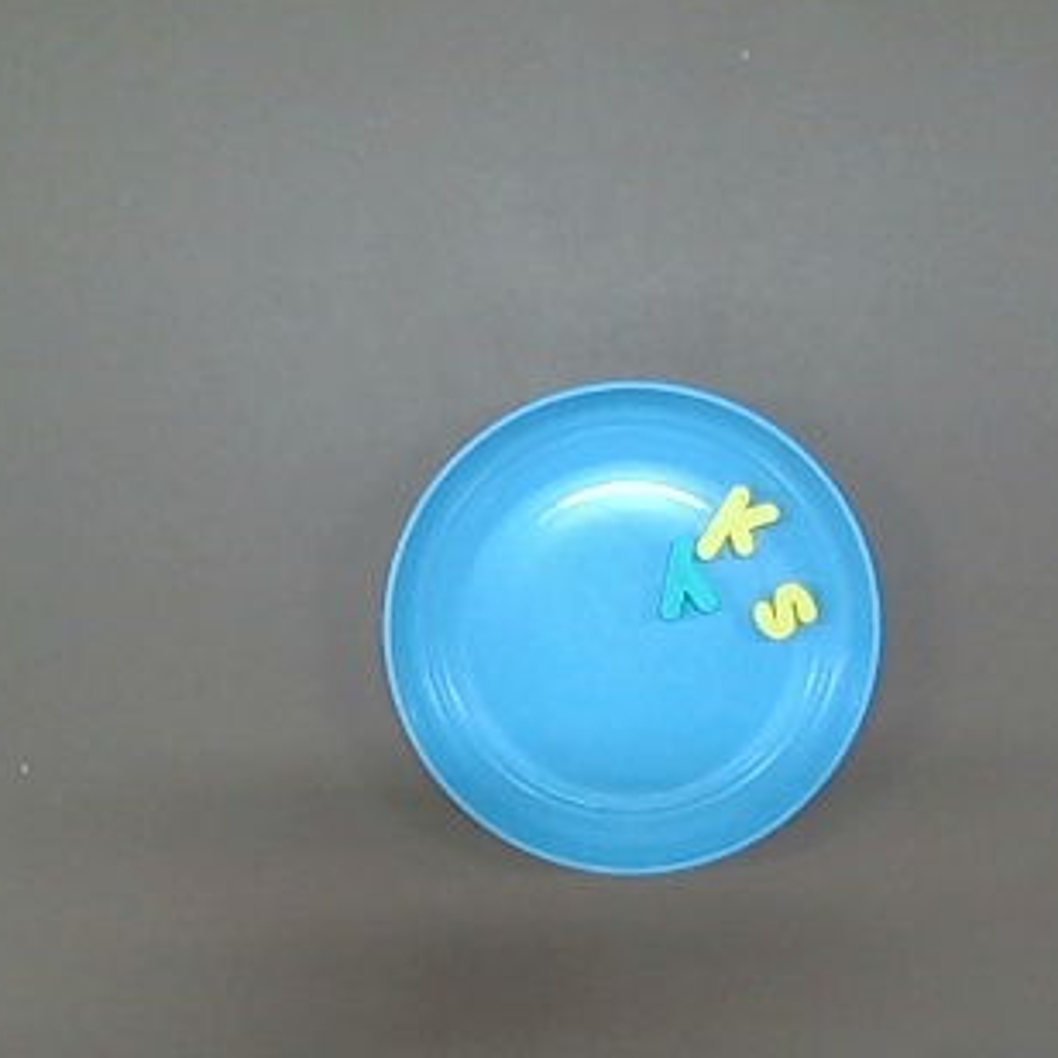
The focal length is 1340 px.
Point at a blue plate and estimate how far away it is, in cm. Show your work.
Location: (630, 699)
Endpoints: (386, 626), (877, 626)
Apparent span = 877 − 386 = 491 px
True span ≈ 19.7 cm
Distance from the camera = focal length × true span / apparent span = 1340 × 19.7 / 491 = 53.8 cm
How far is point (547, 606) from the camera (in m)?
0.548
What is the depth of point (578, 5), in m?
0.519
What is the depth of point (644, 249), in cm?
53.3
